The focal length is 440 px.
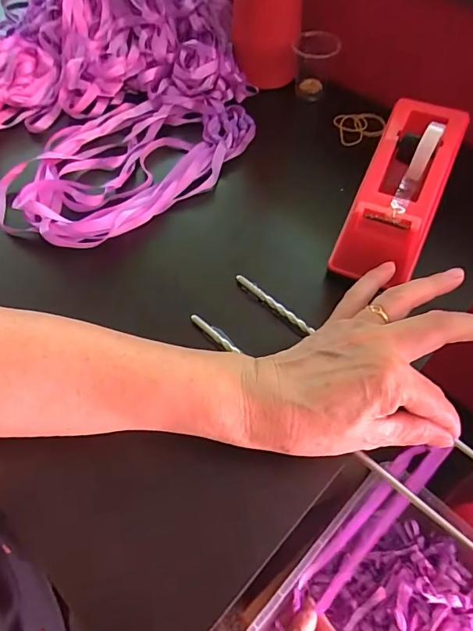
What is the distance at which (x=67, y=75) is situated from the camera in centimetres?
47.5

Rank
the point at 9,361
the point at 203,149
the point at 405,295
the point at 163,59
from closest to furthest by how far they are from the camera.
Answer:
the point at 9,361, the point at 405,295, the point at 203,149, the point at 163,59

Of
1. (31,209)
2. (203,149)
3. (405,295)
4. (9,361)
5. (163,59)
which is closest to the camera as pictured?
(9,361)

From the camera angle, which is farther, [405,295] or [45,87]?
[45,87]

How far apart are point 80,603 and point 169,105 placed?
0.467 metres

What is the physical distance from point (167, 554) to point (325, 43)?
50.2 centimetres

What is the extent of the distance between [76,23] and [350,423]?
1.669 feet

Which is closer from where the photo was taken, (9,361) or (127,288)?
(9,361)

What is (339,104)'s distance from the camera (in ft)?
1.633

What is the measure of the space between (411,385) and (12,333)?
225 mm

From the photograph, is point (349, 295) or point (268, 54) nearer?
point (349, 295)

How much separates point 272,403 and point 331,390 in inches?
1.30

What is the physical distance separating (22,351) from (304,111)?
1.371 ft

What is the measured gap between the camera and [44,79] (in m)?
0.487

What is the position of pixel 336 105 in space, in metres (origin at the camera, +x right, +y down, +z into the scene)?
(0.114, -0.239, 0.498)

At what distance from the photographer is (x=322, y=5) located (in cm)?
47.8

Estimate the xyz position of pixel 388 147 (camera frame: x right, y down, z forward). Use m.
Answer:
(0.117, -0.129, 0.337)

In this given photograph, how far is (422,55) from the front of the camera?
0.486m

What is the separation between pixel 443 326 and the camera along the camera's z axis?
255mm

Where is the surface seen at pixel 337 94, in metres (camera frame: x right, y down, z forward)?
(0.113, -0.248, 0.491)

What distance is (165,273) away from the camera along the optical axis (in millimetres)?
404

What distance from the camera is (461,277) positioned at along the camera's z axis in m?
0.282

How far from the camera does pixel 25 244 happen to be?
390 millimetres
